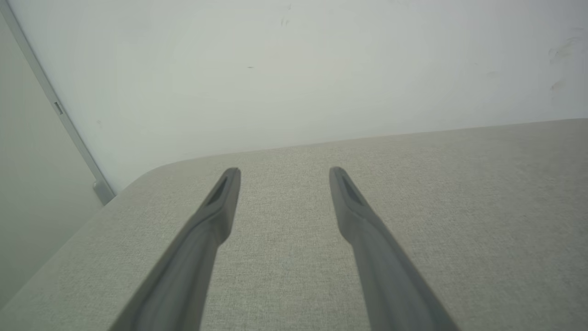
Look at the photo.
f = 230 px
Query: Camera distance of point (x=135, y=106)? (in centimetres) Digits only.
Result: 67
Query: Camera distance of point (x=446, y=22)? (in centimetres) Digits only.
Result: 54
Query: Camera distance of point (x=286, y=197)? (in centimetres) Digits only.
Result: 33
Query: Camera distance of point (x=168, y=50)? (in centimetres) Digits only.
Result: 59
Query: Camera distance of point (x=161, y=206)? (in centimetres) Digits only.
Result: 37
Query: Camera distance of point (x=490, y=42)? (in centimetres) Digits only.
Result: 56
